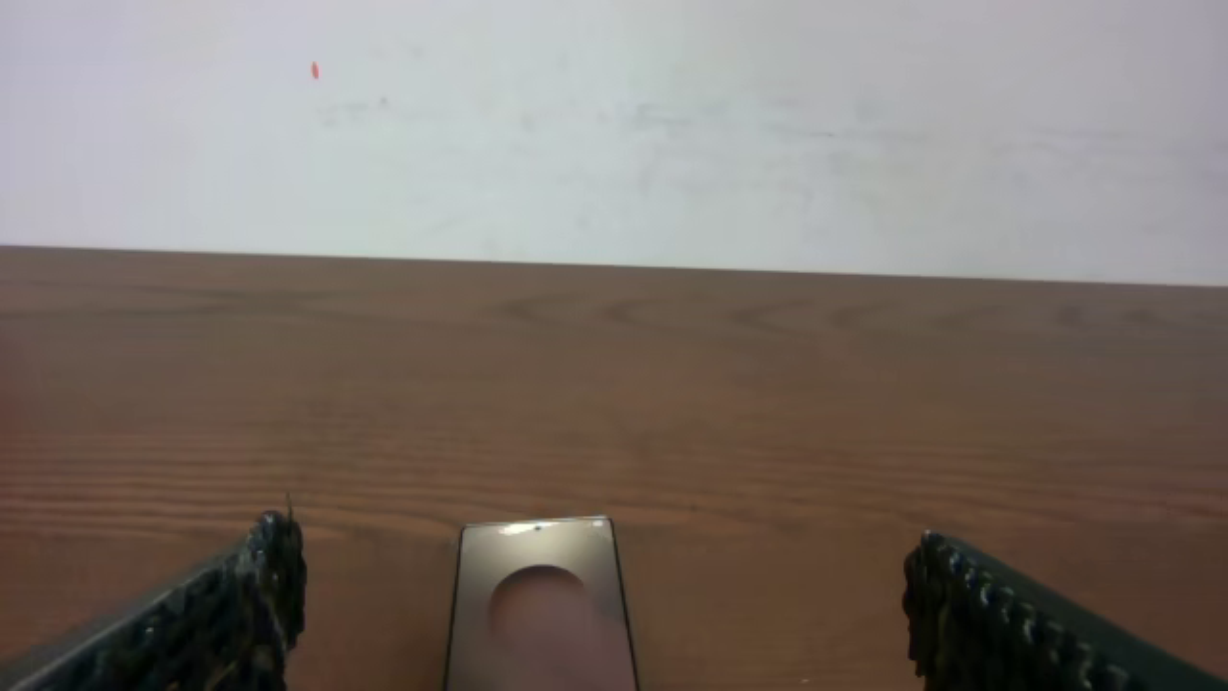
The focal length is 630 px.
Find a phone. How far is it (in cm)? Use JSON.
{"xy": [540, 640], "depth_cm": 27.0}
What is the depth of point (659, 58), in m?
0.533
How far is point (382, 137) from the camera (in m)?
0.540
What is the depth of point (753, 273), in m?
0.639
